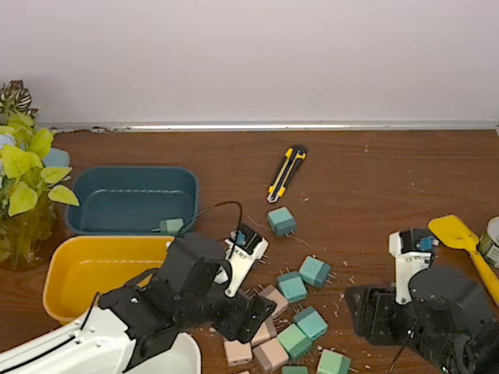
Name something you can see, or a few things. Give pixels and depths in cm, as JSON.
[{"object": "yellow black utility knife", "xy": [293, 158], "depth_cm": 115.6}, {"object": "teal storage bin", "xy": [110, 199], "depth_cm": 110.5}, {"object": "teal plug", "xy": [283, 221], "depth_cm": 104.1}]
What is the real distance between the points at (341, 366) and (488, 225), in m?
0.381
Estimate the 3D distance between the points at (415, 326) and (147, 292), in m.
0.313
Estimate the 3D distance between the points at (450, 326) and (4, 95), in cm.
73.2
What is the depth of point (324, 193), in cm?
111.7
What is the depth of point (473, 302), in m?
0.544
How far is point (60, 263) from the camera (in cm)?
96.0
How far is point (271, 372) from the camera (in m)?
0.876
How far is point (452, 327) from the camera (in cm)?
55.6
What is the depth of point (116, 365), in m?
0.575
